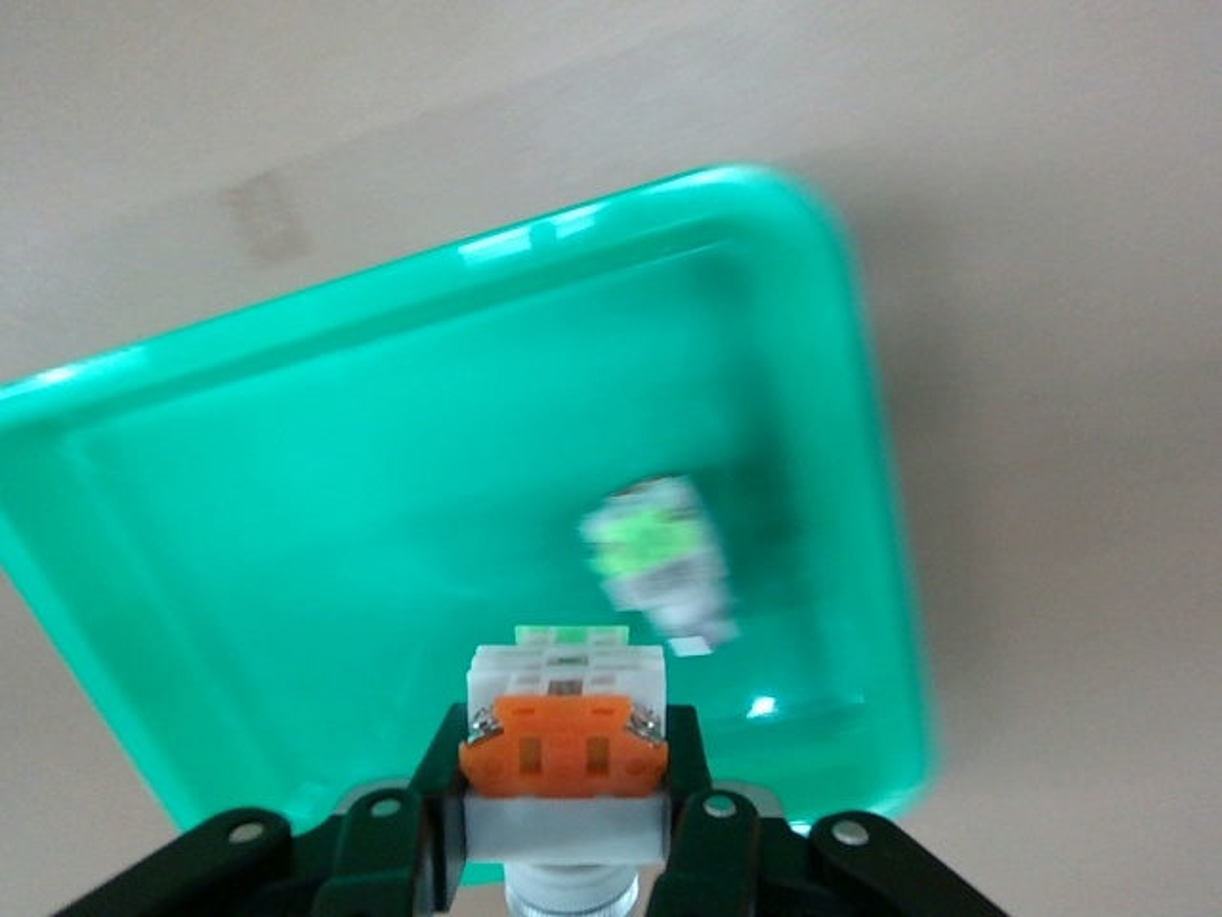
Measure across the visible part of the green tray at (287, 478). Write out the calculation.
Real span ~ 32.4 cm
Opposite edges: (42, 625), (892, 475)
Span in the image = sqrt((892 - 42)**2 + (625 - 475)**2) = 863 px
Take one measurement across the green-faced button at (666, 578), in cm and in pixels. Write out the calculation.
Real span ~ 6.8 cm
Opposite edges: (626, 490), (699, 650)
Span in the image = sqrt((699 - 626)**2 + (650 - 490)**2) = 176 px
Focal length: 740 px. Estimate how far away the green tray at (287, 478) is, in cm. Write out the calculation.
Distance = focal length * real span / span in the image = 740 * 32.4 / 863 = 27.8 cm
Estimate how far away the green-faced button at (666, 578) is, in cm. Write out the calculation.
Distance = focal length * real span / span in the image = 740 * 6.8 / 176 = 28.6 cm
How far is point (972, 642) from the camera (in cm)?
29.8
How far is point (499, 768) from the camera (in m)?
0.13
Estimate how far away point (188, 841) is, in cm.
10.5
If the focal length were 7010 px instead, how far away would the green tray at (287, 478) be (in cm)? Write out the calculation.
Distance = focal length * real span / span in the image = 7010 * 32.4 / 863 = 263.2 cm
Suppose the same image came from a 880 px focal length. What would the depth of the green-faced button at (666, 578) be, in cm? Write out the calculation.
Distance = focal length * real span / span in the image = 880 * 6.8 / 176 = 34.0 cm
